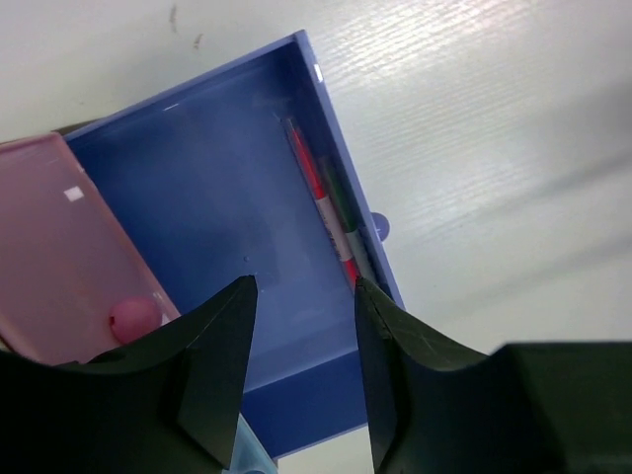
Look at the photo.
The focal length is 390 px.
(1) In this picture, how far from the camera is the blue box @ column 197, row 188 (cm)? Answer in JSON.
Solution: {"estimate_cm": 24.8}
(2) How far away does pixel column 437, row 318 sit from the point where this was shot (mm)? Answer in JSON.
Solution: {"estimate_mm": 308}
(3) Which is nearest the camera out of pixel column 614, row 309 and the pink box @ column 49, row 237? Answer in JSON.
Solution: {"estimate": "pink box @ column 49, row 237"}
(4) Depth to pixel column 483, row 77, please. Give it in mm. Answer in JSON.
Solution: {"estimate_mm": 239}
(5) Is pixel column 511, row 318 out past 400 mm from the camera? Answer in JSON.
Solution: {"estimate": false}
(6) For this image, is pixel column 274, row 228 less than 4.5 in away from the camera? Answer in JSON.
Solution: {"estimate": false}
